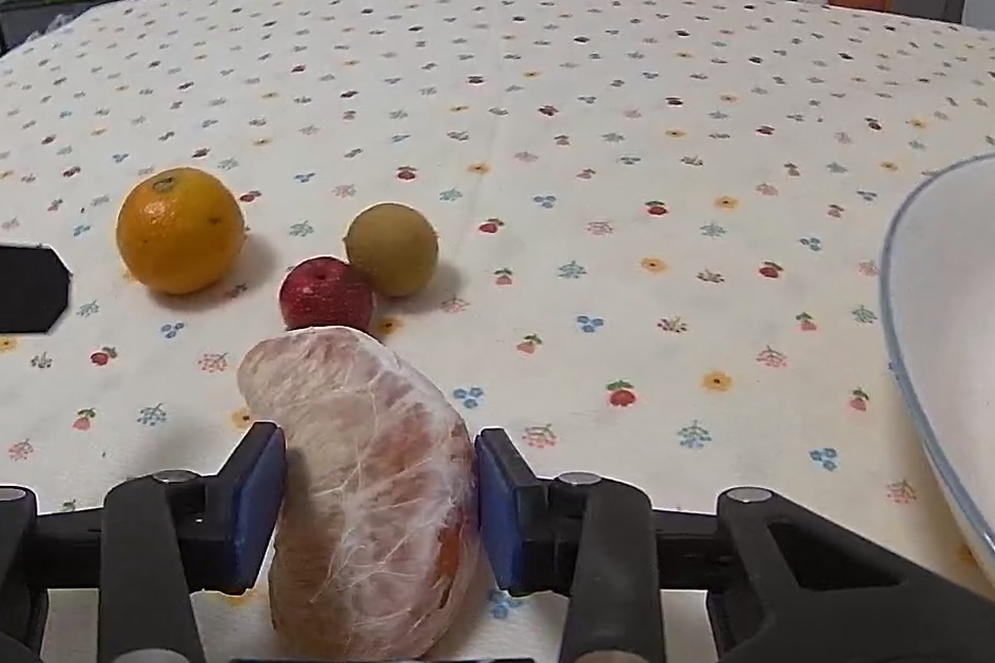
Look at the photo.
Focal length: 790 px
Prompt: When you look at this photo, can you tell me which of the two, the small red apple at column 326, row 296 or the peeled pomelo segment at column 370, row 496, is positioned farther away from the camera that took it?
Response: the small red apple

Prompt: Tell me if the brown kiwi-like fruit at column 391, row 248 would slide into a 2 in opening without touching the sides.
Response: yes

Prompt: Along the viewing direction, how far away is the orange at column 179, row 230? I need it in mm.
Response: 218 mm

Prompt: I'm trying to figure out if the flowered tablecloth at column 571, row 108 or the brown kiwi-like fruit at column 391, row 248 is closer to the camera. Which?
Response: the brown kiwi-like fruit

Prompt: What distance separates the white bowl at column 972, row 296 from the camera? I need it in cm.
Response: 16.9 cm

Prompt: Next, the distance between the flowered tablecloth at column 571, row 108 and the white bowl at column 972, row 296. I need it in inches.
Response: 7.1 in

